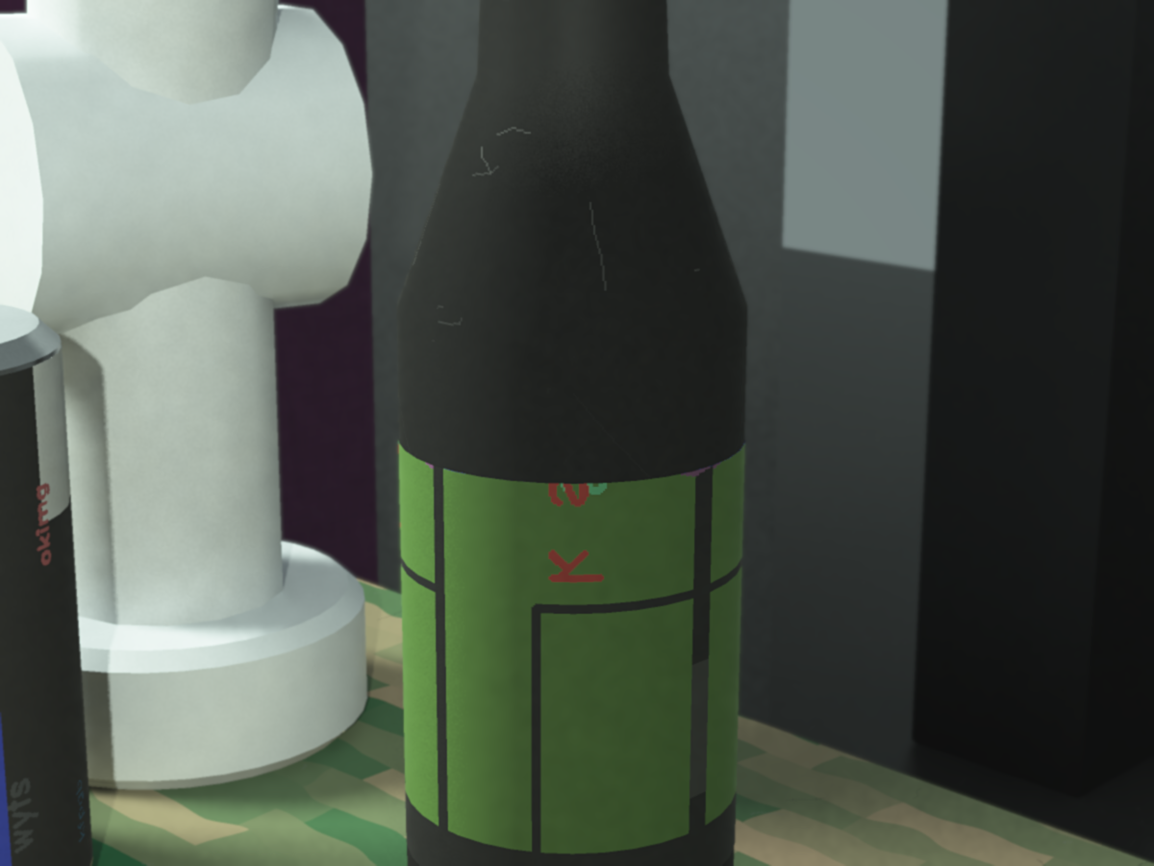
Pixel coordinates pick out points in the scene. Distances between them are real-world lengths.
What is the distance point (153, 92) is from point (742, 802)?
21.1 cm

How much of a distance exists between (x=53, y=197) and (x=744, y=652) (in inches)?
64.95

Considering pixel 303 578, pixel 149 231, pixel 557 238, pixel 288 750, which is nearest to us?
pixel 557 238

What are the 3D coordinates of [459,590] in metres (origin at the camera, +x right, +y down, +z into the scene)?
(-0.019, 0.026, 0.345)

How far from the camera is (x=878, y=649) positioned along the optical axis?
285.6 centimetres

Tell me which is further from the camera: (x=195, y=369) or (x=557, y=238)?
(x=195, y=369)

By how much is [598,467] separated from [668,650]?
35mm

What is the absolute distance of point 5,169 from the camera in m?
0.466

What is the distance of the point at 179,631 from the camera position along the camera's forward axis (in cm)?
49.6

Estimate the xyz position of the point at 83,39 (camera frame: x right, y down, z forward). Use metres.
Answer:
(-0.109, -0.087, 0.461)

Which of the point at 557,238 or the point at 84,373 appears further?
the point at 84,373

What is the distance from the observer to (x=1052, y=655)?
7.805 feet

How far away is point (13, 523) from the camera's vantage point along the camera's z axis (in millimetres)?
403

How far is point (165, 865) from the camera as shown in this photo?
45.5cm

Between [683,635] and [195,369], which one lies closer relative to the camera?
[683,635]

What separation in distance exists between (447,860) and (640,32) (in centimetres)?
14.4

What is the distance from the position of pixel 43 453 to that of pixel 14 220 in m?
0.079

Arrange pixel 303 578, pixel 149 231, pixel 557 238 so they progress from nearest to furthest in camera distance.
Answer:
pixel 557 238 → pixel 149 231 → pixel 303 578

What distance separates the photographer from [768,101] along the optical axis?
6.314 feet

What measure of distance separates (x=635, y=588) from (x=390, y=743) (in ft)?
0.641

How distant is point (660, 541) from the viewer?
340 millimetres

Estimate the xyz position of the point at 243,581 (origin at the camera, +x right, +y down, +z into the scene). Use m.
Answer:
(-0.081, 0.036, 0.507)

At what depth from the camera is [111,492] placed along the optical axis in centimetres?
49.2
